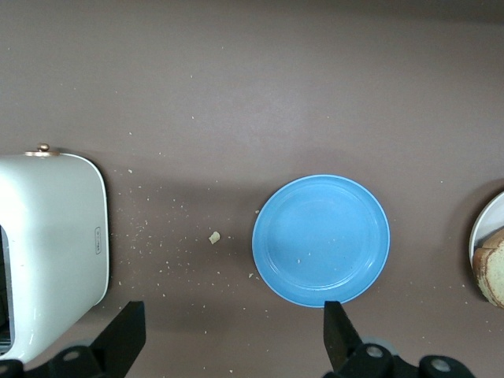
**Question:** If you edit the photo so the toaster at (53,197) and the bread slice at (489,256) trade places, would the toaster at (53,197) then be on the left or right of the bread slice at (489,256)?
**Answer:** right

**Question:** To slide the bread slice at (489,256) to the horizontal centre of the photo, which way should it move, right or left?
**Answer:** left

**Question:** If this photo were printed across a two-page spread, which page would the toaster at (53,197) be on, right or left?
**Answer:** left

